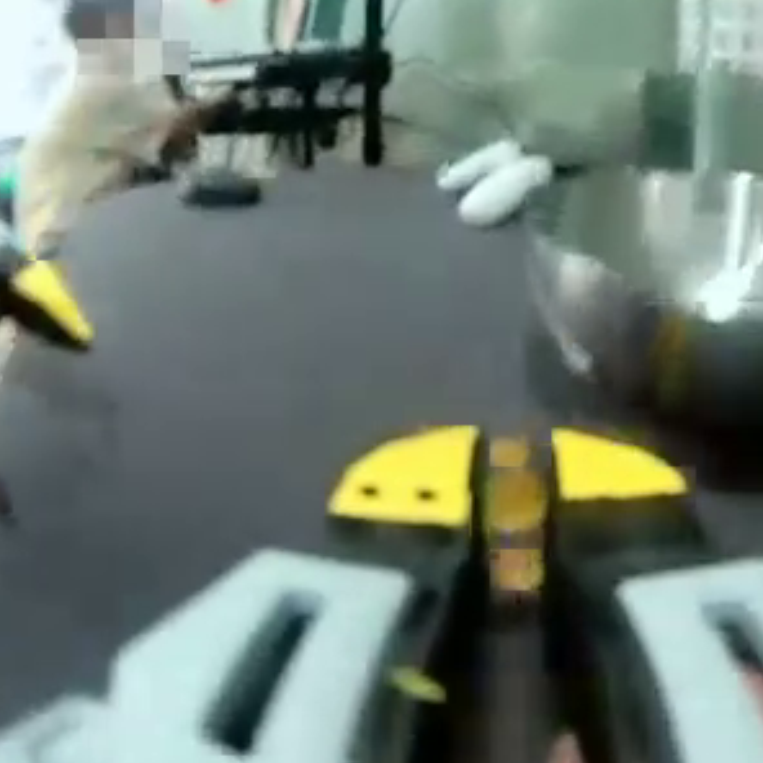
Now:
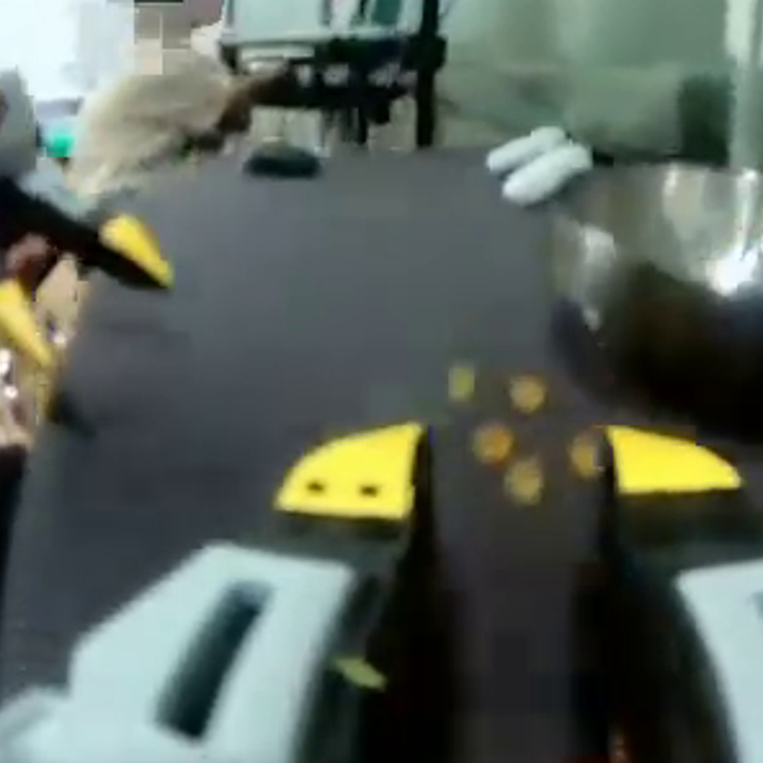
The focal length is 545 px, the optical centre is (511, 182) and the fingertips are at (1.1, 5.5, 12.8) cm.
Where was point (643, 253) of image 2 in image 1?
[632, 273]
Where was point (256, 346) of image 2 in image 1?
[203, 406]
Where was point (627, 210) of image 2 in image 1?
[611, 226]
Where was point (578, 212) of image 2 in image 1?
[554, 232]
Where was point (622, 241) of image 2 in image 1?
[608, 261]
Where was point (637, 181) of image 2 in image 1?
[622, 193]
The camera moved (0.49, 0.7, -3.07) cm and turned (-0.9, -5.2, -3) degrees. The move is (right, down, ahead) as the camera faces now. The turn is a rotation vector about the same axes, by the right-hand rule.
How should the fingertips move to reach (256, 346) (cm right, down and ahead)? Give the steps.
In image 1: (203, 406)
Lens distortion: too large to triangulate
Depth by eye ≈ 26.4 cm
Right of the camera ≈ -13.9 cm
Down from the camera ≈ 8.9 cm
Offset = (right, down, depth) − fingertips = (-13.9, 8.9, 26.4) − (1.1, 5.5, 12.8) = (-15.0, 3.4, 13.6) cm
Is that point where the fingertips would close? no
